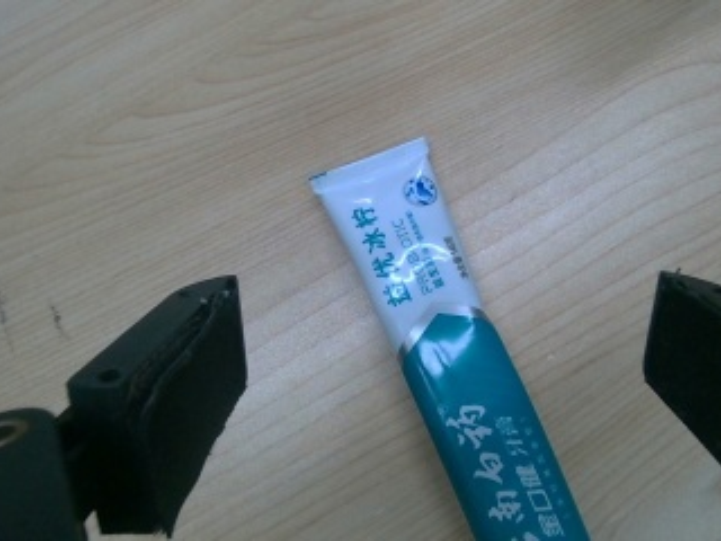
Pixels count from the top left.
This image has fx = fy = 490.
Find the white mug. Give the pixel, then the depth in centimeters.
I can't spot any white mug.
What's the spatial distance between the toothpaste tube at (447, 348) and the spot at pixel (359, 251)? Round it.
I get 5 centimeters.
